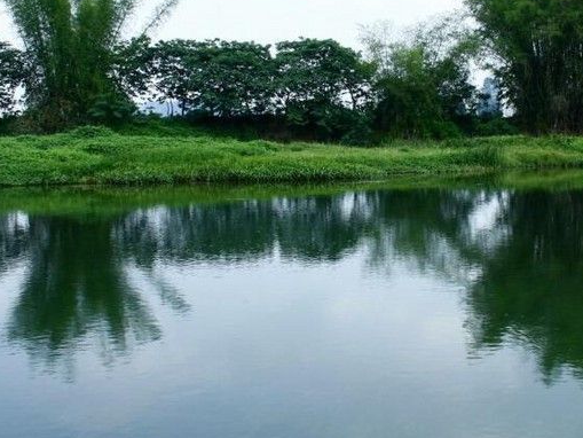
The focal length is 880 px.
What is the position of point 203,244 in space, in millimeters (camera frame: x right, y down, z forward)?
(-1056, 307, 10718)

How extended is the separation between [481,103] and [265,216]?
2084 centimetres

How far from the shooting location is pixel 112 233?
11.8 meters

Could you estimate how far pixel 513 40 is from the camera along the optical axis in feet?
91.2

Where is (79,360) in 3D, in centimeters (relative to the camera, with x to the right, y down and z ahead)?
(-137, 91, 586)

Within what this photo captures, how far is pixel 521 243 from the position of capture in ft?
33.2

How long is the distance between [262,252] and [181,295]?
2.38m

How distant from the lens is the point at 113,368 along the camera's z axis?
5.63 m

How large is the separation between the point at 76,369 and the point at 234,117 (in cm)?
2536

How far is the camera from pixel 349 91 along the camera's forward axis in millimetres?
30106

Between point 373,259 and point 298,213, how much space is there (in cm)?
445

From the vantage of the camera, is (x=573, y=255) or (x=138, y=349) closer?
(x=138, y=349)

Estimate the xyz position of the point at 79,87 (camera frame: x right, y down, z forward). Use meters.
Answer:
(-6.47, -4.03, 27.35)

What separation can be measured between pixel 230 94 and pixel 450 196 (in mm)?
14907

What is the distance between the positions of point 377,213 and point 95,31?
16.1 metres

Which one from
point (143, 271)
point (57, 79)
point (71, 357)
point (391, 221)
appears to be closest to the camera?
point (71, 357)

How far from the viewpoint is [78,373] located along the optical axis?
558 cm

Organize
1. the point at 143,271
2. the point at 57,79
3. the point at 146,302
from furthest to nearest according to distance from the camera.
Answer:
the point at 57,79 → the point at 143,271 → the point at 146,302

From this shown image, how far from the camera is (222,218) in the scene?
13.3 meters

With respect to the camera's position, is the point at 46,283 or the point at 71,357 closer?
the point at 71,357

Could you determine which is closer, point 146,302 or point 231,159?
point 146,302

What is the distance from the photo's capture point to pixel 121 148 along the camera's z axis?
2108 centimetres

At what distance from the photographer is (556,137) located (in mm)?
25341
